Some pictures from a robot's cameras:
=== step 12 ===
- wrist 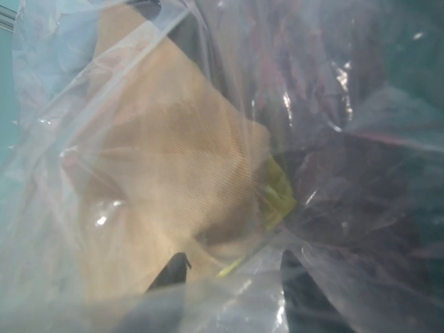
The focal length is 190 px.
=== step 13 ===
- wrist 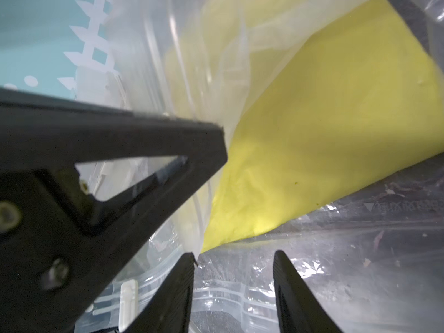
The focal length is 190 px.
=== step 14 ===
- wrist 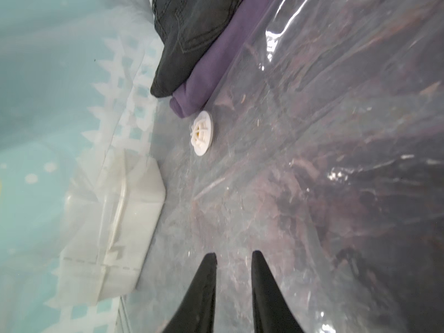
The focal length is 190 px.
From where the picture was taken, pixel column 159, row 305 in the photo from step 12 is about 2.7 inches away.
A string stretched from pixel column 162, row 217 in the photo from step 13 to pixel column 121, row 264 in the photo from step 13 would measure 0.8 inches.
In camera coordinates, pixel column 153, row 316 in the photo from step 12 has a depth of 2.5 inches.
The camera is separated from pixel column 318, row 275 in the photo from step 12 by 3.0 inches.
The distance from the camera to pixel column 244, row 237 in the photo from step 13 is 8.3 inches.
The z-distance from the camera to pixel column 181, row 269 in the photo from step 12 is 3.6 inches.
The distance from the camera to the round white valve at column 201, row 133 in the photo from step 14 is 9.5 inches.
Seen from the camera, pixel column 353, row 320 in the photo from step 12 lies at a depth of 2.7 inches.
